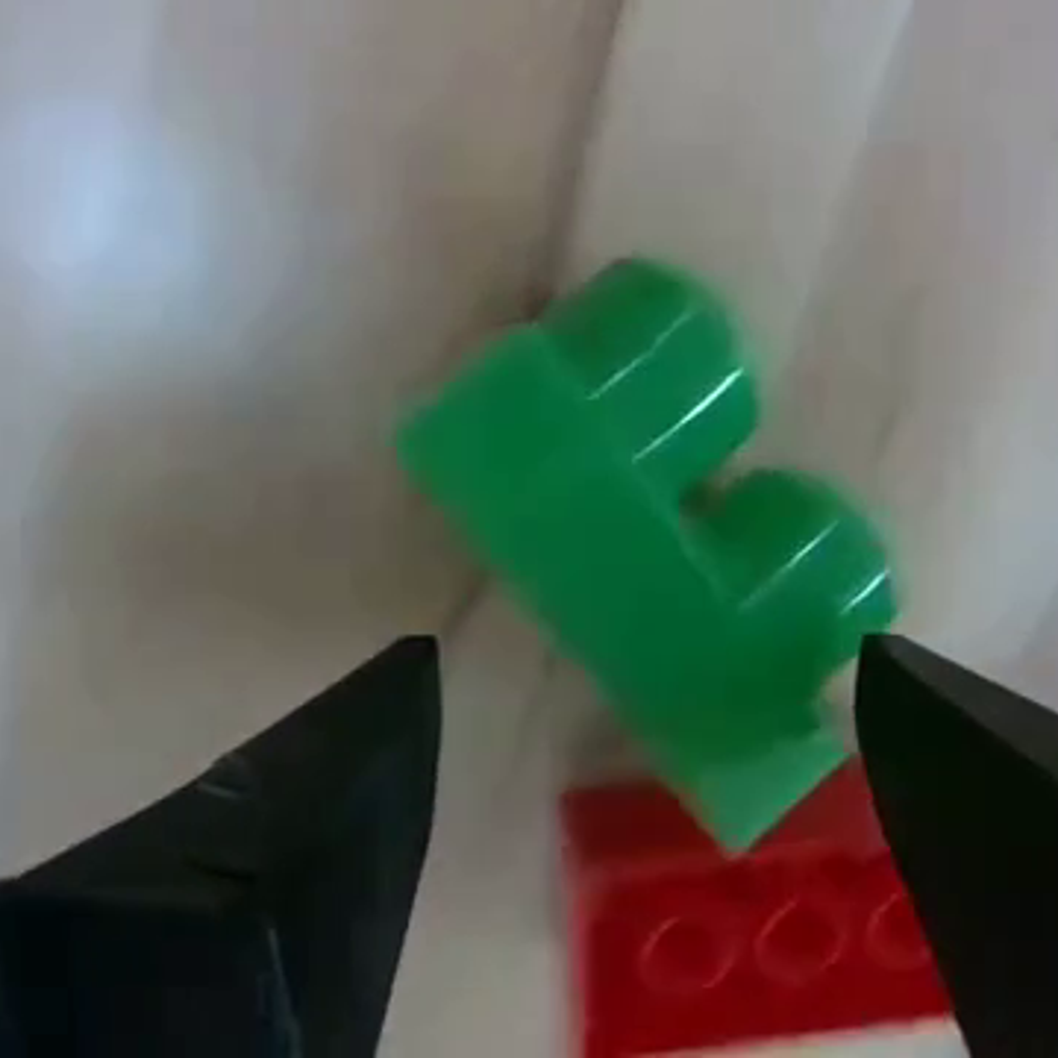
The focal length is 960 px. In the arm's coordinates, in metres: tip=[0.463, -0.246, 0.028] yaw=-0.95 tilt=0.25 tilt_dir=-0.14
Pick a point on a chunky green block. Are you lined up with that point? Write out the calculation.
Chunky green block: pixel (706, 586)
Going straight down, the gripper lands at: (669, 683)
Offset right in the image ≈ 0.004 m
Offset up in the image ≈ 0.012 m
Image right, in the arm's axes = (cos(yaw), sin(yaw)) = (cos(-0.95), sin(-0.95)) = (0.582, -0.813)
Image up, in the arm's axes = (-sin(yaw), cos(yaw)) = (0.813, 0.582)
Move = offset right × image right + offset up × image up = 0.004 × (0.582, -0.813) + 0.012 × (0.813, 0.582) = (0.012, 0.004) m
Target = tip + move = (0.463, -0.246) + (0.012, 0.004) = (0.475, -0.242) m
Length of the move = √(0.012² + 0.004²) = 0.013 m
Lined up (within 0.02 m)? 0.013 < 0.02, so yes
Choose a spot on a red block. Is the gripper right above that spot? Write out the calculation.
Red block: pixel (756, 944)
Going straight down, the gripper lands at: (669, 683)
Offset right in the image ≈ 0.017 m
Offset up in the image ≈ -0.043 m
Image right, in the arm's axes = (cos(yaw), sin(yaw)) = (cos(-0.95), sin(-0.95)) = (0.582, -0.813)
Image up, in the arm's axes = (-sin(yaw), cos(yaw)) = (0.813, 0.582)
Move = offset right × image right + offset up × image up = 0.017 × (0.582, -0.813) + (-0.043) × (0.813, 0.582) = (-0.025, -0.039) m
Target = tip + move = (0.463, -0.246) + (-0.025, -0.039) = (0.438, -0.285) m
Length of the move = √((-0.025)² + (-0.039)²) = 0.046 m
Lined up (within 0.02 m)? 0.046 ≥ 0.02, so no
